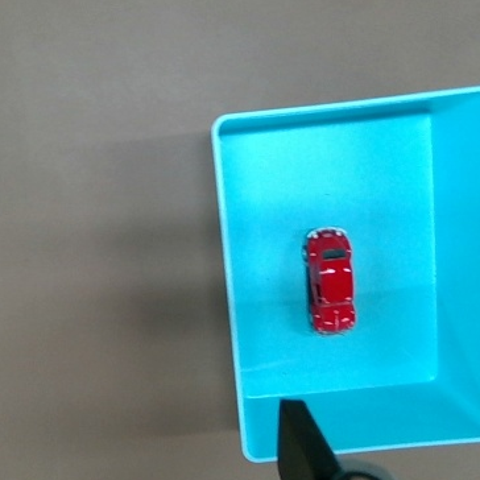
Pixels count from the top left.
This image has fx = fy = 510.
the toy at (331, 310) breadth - 42 millimeters
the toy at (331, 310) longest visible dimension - 109 millimeters
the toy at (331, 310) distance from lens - 516 millimeters
